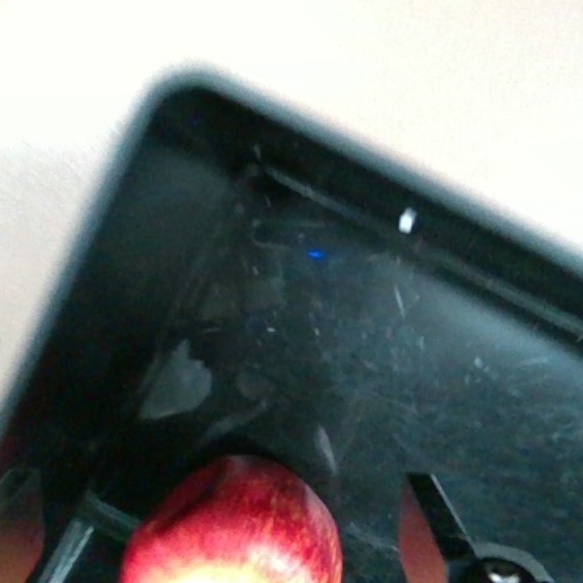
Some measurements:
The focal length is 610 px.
Q: in the end effector's frame, how should the end effector translate to align with the apple at (231, 577)? Reply in plain English.
Answer: Just 0.002 m to the right and 0.024 m down.
